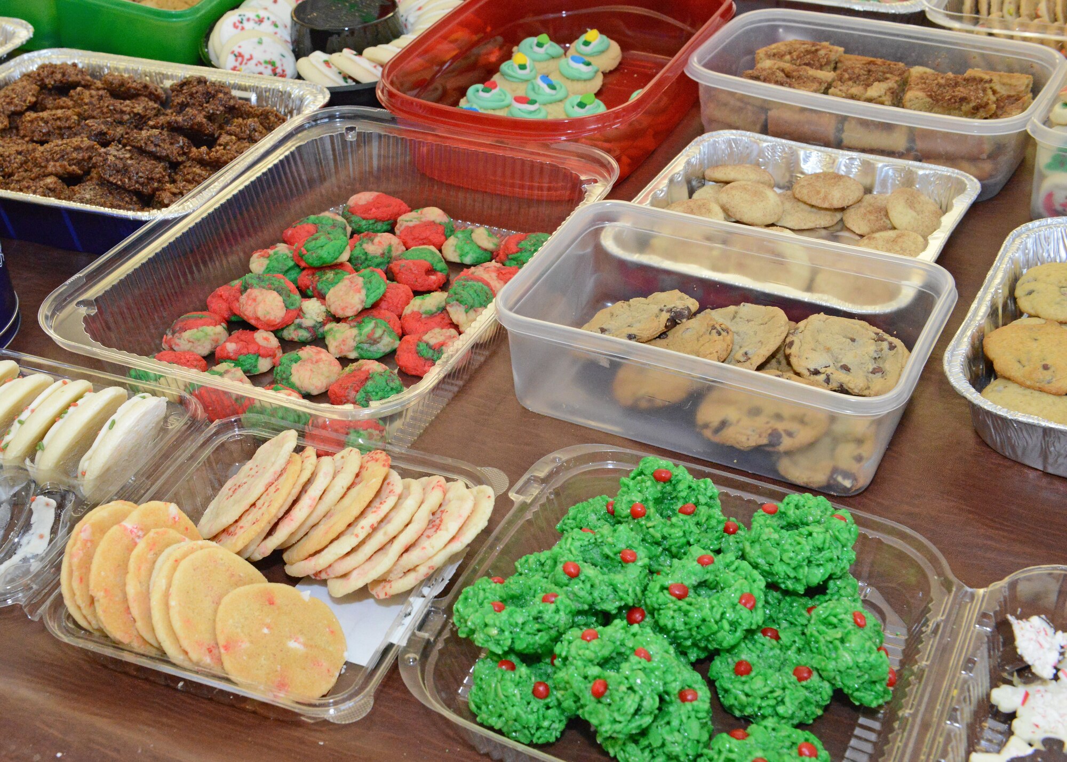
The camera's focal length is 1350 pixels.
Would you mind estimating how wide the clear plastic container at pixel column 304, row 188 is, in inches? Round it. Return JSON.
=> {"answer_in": 8}
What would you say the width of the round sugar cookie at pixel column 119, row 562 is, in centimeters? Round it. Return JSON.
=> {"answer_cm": 6}
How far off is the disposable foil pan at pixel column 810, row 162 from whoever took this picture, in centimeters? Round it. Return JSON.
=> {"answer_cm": 86}
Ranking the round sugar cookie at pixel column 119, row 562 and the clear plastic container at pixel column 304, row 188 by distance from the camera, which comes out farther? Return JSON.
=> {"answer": "clear plastic container"}
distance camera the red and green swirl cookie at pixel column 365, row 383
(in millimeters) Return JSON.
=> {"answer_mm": 748}
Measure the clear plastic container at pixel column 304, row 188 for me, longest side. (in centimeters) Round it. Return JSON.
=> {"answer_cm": 39}
